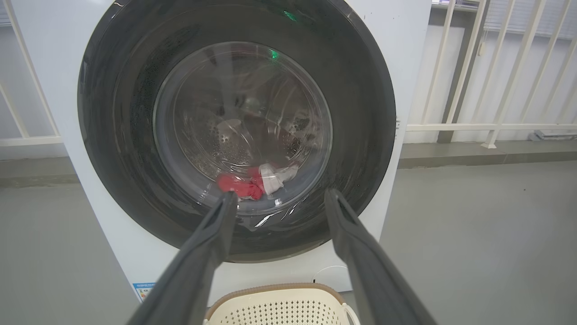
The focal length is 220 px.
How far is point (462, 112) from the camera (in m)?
1.560
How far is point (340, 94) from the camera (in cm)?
33.3
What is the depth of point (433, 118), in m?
1.581
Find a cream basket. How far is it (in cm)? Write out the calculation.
Pixel: (279, 307)
Edge pixels: (214, 304), (346, 304)
Apparent size = 346 - 214 = 132 px
Physical size ≈ 27.4 cm
Distance from the camera = focal length * physical size / apparent size = 220 * 27.4 / 132 = 45.7 cm
